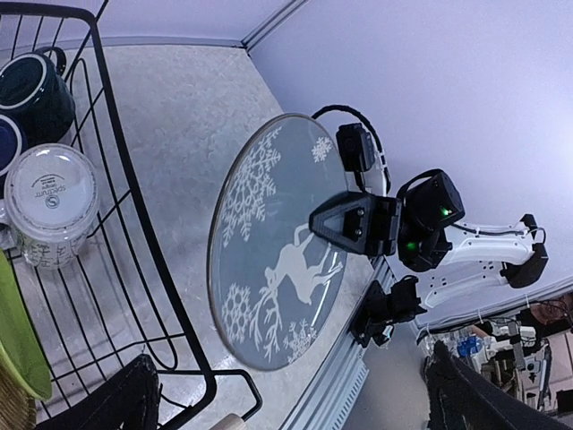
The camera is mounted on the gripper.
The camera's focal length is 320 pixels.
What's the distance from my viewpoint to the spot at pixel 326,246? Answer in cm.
31.7
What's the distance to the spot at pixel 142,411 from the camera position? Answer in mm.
81
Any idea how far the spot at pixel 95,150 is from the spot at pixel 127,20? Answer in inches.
11.0
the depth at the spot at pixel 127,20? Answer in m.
0.453
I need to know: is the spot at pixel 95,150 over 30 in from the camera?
No
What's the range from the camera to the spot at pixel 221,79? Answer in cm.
65.0
